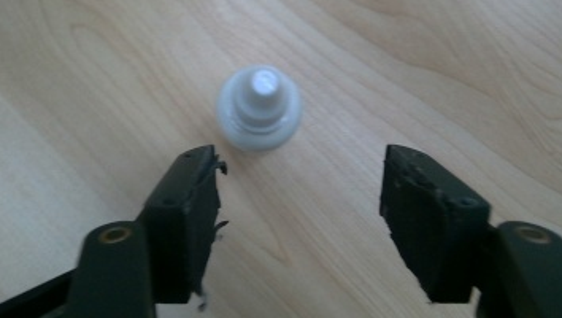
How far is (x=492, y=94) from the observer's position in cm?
17.9

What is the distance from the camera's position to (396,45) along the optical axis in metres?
0.17

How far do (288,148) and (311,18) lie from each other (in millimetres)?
66

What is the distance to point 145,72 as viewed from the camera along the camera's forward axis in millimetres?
160

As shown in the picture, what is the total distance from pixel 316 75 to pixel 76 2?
11.9cm

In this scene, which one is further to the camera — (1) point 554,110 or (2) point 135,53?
(1) point 554,110

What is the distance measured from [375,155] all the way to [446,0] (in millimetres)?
89

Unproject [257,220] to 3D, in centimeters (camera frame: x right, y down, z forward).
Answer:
(-1.1, 2.9, 16.4)

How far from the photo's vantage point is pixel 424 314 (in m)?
0.17

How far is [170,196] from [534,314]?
0.07 meters

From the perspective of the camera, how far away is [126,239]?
6.5 cm

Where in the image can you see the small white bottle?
[259,108]

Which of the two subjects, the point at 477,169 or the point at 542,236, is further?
the point at 477,169

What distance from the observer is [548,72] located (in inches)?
7.19

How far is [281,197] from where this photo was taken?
0.17 meters

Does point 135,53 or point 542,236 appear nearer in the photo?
point 542,236

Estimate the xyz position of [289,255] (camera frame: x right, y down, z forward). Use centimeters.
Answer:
(0.4, 4.6, 16.5)

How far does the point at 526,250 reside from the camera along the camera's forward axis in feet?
0.21
